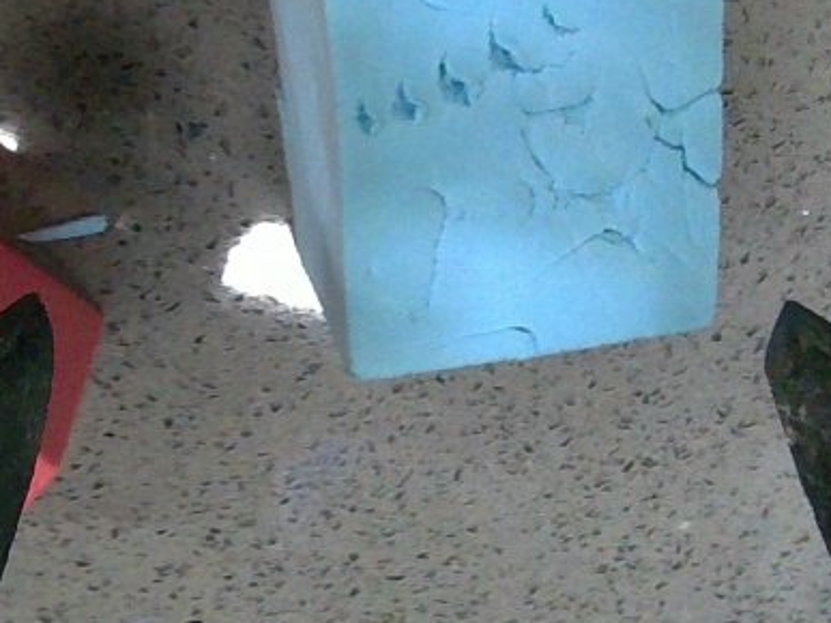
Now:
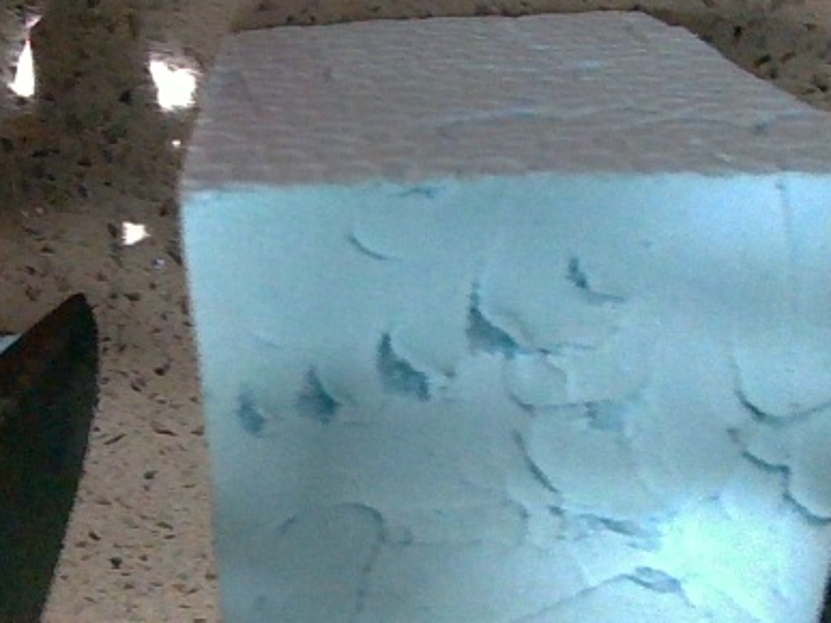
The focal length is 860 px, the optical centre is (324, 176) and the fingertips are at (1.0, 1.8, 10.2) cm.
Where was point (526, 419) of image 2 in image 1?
[527, 120]
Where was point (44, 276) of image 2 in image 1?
[124, 165]
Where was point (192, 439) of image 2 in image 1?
[233, 306]
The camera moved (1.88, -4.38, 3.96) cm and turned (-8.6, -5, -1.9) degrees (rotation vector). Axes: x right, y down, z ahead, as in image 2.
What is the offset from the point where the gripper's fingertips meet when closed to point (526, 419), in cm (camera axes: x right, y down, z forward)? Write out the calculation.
Match in image 1: (527, 120)
Lens distortion: small
Without the rotation = (527, 120) rotated by (8.6, 5, 1.9) degrees = (618, -7)
Disparity in y = -7 - 419 = -426 px
Pixels from centre = -7 - 176 = -183 px
Depth = (focal length · move down - pixels from centre · move ahead) / disparity = (860 · (-4.38) - (-183) · 3.96) / (-426) = (-3766.8 - (-724.68)) / (-426) = -3042.12 / (-426) = 7.1 cm
Right of the camera = (x - centre x) · depth / focal length = (526 - 324) · 7.1 / 860 = 1.7 cm
Down from the camera = (y - centre y) · depth / focal length = (419 - 176) · 7.1 / 860 = 2.0 cm
From the fingertips = (right, down, depth) - fingertips = (1.7, 2.0, 7.1) - (1.0, 1.8, 10.2) = (0.7, 0.2, -3.1) cm
Between the fingers? maybe
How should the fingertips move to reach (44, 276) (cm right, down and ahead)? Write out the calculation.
Match in image 1: (124, 165)
Lens distortion: small
Without the rotation = (124, 165) rotated by (8.6, 5, 1.9) degrees = (202, 30)
Disparity in y = 30 - 276 = -246 px
Pixels from centre = 30 - 176 = -146 px
Depth = (focal length · move down - pixels from centre · move ahead) / disparity = (860 · (-4.38) - (-146) · 3.96) / (-246) = (-3766.8 - (-578.16)) / (-246) = -3188.64 / (-246) = 13.0 cm
Right of the camera = (x - centre x) · depth / focal length = (44 - 324) · 13.0 / 860 = -4.2 cm
Down from the camera = (y - centre y) · depth / focal length = (276 - 176) · 13.0 / 860 = 1.5 cm
From the fingertips = (right, down, depth) - fingertips = (-4.2, 1.5, 13.0) - (1.0, 1.8, 10.2) = (-5.2, -0.3, 2.8) cm
Between the fingers? no
